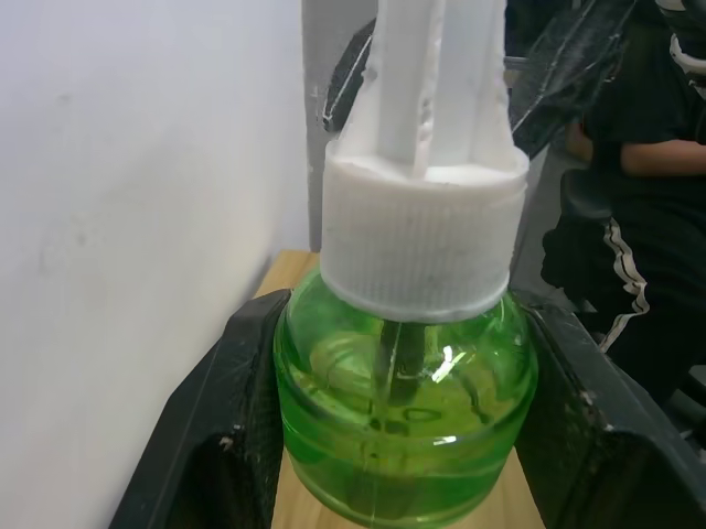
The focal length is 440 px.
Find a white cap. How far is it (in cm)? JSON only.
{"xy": [425, 186], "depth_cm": 5.5}
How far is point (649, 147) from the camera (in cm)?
86.7
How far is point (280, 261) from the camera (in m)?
0.568
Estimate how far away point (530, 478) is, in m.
0.072
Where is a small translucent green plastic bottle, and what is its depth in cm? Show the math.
Position in the image: (373, 418)
Endpoints: (281, 391), (522, 421)
Apparent size = √((522 - 281)² + (421 - 391)²) = 243 px
True size ≈ 3.8 cm
Depth = focal length · true size / apparent size = 440 · 3.8 / 243 = 6.9 cm
